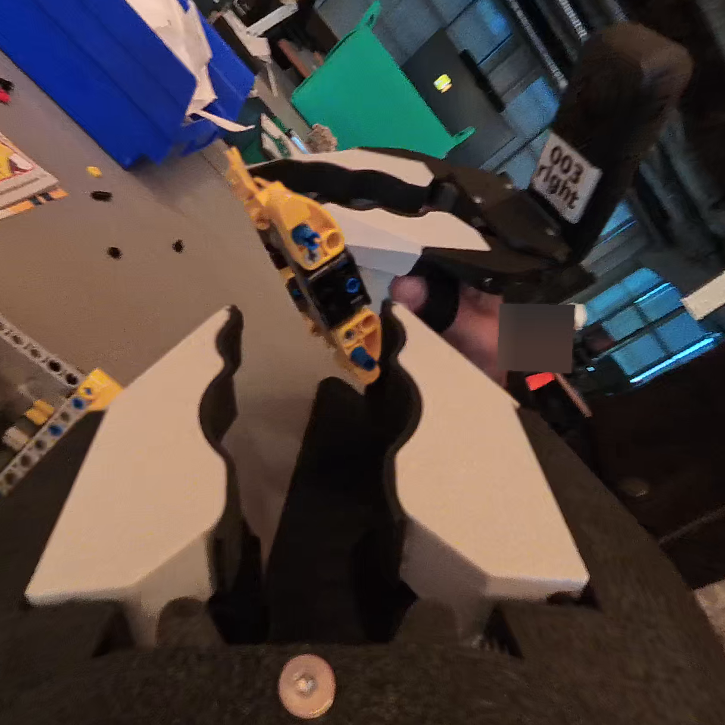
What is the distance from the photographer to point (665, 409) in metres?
0.319

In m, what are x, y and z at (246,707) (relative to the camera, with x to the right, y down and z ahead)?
(-0.012, 0.035, 0.048)

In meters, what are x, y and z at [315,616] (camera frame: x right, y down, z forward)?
(-0.027, 0.131, 0.250)

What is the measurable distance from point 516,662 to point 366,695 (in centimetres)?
1.7

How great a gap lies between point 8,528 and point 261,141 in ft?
2.692

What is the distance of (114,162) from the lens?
38.1 centimetres

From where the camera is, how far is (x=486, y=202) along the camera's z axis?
0.245 m

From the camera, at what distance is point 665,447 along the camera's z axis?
11.73 inches

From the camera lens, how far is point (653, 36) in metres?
0.202

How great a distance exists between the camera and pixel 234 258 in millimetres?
462

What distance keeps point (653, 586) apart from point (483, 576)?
2.2cm

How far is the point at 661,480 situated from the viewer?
283mm

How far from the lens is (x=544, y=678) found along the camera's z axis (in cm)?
5.3

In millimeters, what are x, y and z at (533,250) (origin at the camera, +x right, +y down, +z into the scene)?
(78, -53, 234)

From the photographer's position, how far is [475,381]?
0.338ft
